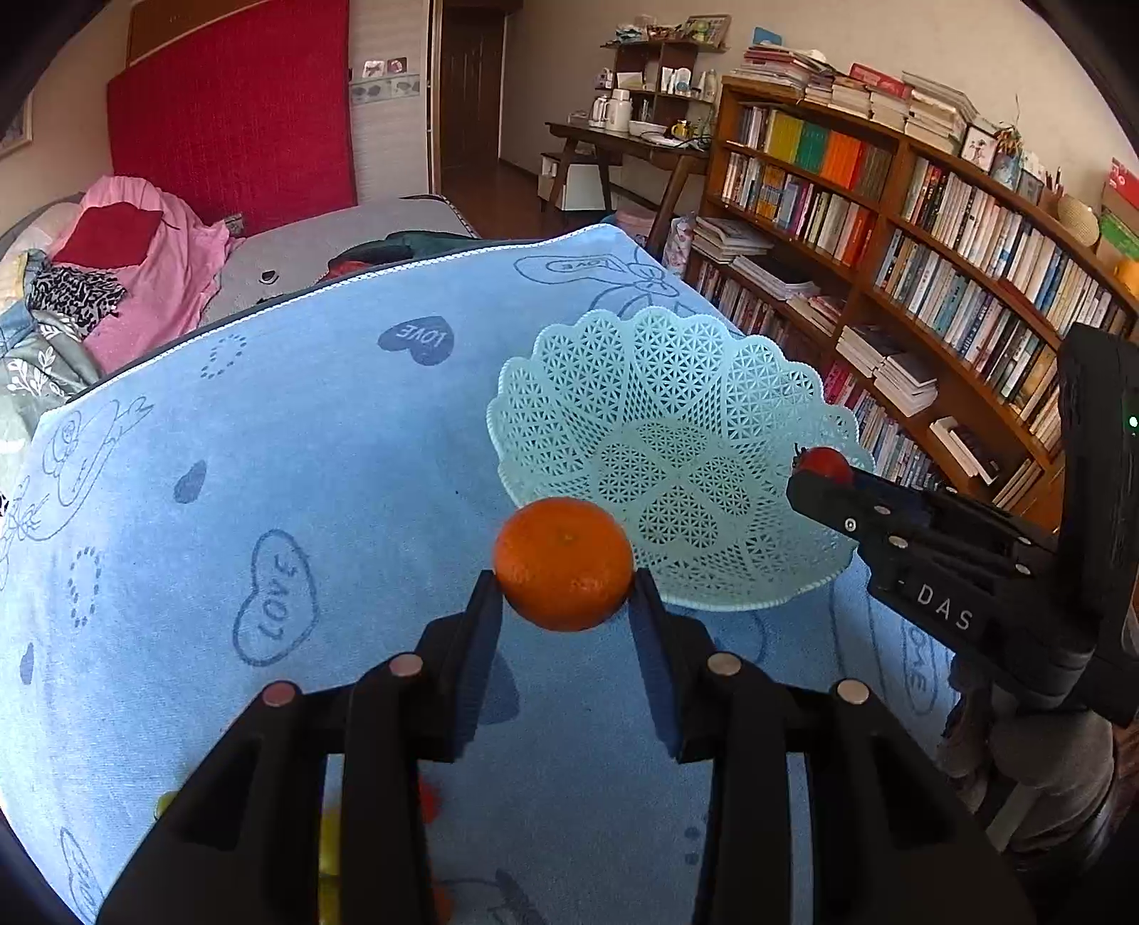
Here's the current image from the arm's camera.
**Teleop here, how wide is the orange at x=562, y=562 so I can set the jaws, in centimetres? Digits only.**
3.6

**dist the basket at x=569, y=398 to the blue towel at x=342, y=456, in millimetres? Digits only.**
153

